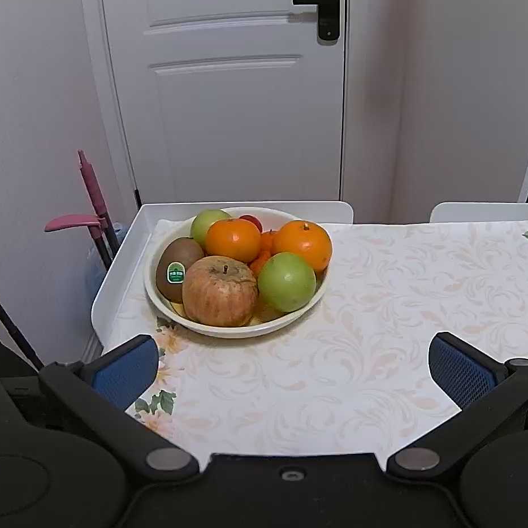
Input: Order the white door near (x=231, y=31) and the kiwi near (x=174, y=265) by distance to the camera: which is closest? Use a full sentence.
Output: In the depth comparison of the white door near (x=231, y=31) and the kiwi near (x=174, y=265), the closer one is the kiwi.
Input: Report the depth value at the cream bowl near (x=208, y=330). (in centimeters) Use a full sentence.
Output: The camera is separated from the cream bowl near (x=208, y=330) by 36.2 centimeters.
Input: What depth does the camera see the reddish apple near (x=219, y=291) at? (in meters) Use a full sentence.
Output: From the lens, the reddish apple near (x=219, y=291) is about 0.356 meters away.
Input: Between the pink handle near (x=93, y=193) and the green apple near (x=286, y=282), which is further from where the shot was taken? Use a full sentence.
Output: Of the green apple near (x=286, y=282) and the pink handle near (x=93, y=193), the one with the larger depth is the pink handle.
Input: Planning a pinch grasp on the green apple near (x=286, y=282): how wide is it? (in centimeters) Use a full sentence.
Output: To grasp the green apple near (x=286, y=282), the gripper must open about 5.1 centimeters.
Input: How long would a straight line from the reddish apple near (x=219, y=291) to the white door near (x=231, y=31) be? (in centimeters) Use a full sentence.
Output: The distance from the reddish apple near (x=219, y=291) to the white door near (x=231, y=31) is 106.4 centimeters.
